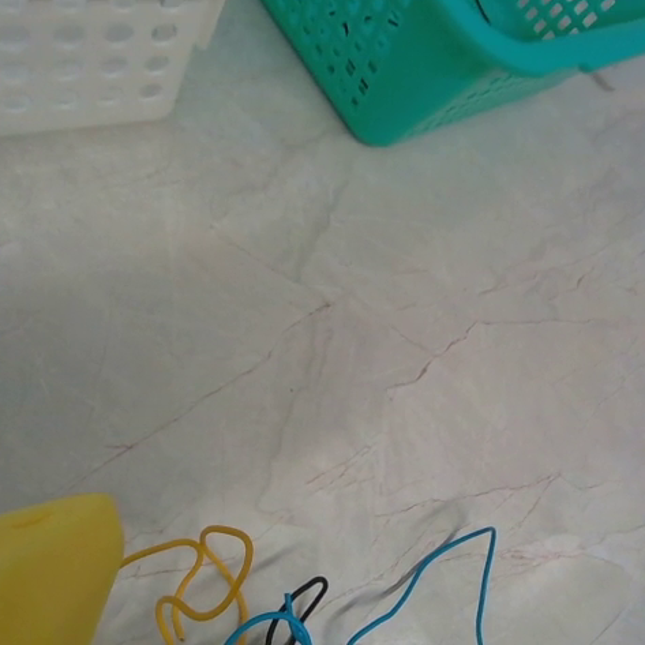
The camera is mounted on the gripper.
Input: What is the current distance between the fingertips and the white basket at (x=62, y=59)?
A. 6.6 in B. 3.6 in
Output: A
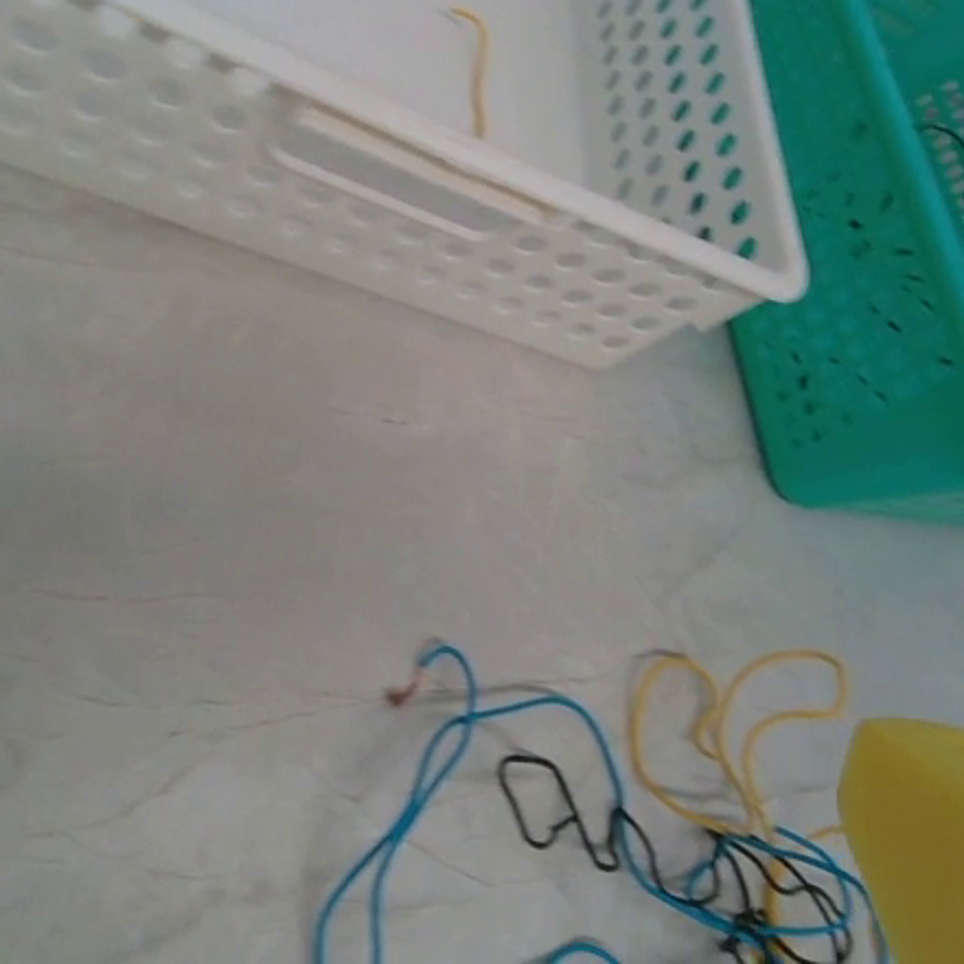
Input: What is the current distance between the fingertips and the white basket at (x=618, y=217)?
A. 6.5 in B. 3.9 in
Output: A
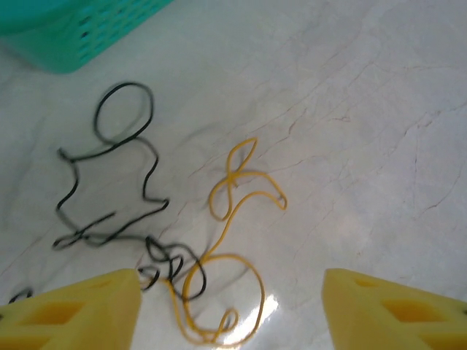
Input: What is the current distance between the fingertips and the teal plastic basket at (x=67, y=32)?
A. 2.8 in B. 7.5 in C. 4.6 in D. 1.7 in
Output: C
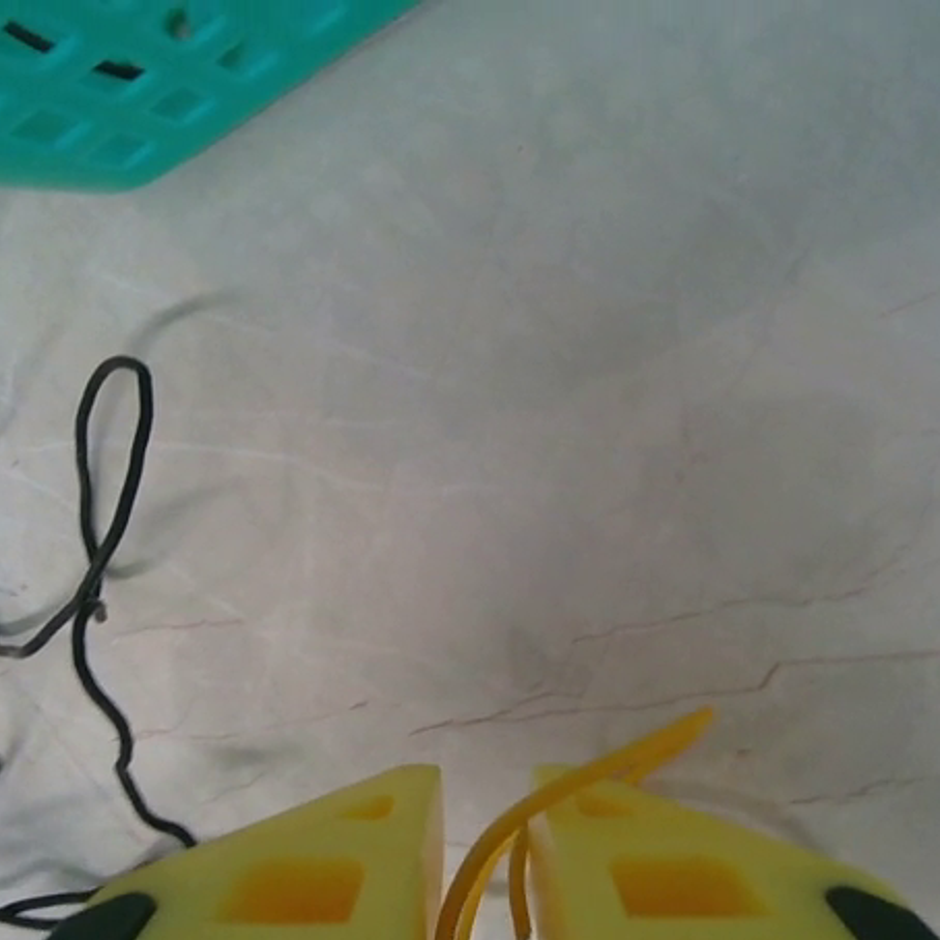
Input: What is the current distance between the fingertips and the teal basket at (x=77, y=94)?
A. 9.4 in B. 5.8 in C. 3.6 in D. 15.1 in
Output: C
